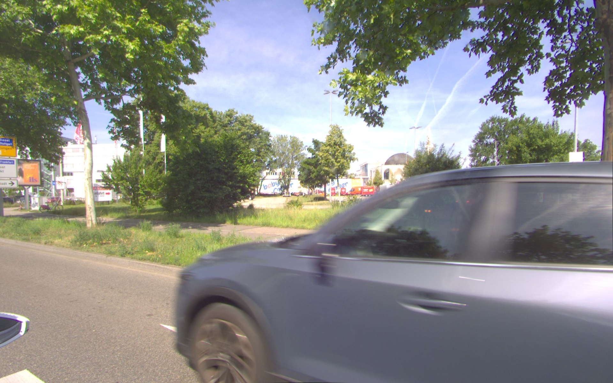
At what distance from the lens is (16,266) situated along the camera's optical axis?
710cm

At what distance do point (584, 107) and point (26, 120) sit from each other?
2667 centimetres

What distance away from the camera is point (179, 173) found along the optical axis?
63.8ft

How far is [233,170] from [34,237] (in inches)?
388

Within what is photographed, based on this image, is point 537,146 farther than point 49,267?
Yes

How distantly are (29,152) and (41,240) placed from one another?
1685 centimetres

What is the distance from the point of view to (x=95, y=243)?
30.7ft

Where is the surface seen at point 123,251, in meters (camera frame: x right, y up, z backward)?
(-4.42, -1.27, -7.56)

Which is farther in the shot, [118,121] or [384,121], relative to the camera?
[118,121]

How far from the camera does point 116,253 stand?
7803 mm

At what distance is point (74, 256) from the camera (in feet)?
27.7

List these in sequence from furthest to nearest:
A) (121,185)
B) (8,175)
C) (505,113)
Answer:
(121,185), (8,175), (505,113)

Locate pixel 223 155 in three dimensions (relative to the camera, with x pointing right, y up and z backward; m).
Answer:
(-4.99, 2.43, -18.79)

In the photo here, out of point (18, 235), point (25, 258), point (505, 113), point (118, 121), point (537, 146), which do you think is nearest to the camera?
point (505, 113)

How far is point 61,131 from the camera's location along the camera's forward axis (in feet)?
66.9

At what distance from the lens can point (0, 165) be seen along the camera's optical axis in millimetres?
18136

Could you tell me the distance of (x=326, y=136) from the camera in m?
24.2

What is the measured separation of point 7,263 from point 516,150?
34194 mm

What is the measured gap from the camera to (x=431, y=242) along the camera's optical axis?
3.03m

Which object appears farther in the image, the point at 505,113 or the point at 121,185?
the point at 121,185

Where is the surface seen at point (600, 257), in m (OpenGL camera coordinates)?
(2.23, -0.44, -2.38)

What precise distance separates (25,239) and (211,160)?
9.52 m

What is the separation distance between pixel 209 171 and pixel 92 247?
10.2 meters
